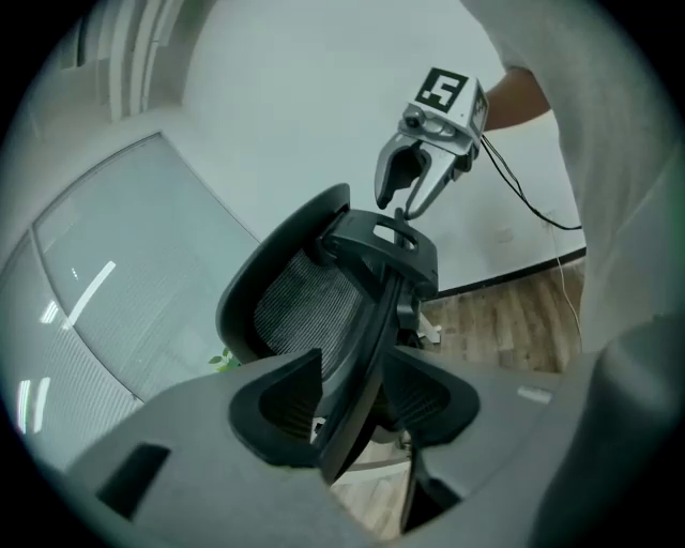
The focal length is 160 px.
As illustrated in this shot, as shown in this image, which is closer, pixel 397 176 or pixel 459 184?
pixel 397 176

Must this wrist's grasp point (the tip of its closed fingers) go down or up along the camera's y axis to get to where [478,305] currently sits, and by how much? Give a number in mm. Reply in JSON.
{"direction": "down", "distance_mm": 199}

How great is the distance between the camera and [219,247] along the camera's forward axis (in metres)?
0.96

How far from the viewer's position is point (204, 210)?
92.3cm

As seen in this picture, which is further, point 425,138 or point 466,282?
point 466,282

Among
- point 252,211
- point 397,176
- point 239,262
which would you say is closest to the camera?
point 397,176

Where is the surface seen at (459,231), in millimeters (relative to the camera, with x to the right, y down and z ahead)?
(743, -272, 901)

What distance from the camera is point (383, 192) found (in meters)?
0.20

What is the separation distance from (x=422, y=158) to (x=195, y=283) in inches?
48.43

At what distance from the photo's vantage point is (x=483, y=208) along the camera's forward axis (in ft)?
2.44

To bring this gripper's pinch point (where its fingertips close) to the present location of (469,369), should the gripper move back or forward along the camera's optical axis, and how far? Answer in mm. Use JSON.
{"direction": "back", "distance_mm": 48}

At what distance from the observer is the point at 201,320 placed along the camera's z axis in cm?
77.1

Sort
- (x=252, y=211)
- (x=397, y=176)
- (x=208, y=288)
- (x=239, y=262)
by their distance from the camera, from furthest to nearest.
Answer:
(x=252, y=211), (x=239, y=262), (x=208, y=288), (x=397, y=176)

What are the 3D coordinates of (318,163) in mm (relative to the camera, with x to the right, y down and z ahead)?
(-158, -665, 854)

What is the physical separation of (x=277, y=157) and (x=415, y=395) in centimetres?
124.3

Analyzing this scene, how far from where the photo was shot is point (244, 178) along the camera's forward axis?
1023mm

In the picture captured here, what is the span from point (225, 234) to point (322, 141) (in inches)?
35.93

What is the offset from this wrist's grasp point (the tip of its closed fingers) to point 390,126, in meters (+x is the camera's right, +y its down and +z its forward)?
(0.216, -0.781, 0.510)

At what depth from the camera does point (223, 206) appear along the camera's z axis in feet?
3.44

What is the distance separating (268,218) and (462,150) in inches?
54.66

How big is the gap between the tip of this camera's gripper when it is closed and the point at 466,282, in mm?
1452

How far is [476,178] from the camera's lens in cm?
64.6

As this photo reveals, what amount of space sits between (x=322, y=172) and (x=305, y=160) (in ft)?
0.44

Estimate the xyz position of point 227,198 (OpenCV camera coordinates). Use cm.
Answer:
(-99.2, -63.7, 111.9)

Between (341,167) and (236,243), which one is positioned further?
(236,243)

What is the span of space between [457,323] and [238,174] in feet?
6.83

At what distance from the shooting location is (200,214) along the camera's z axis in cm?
89.8
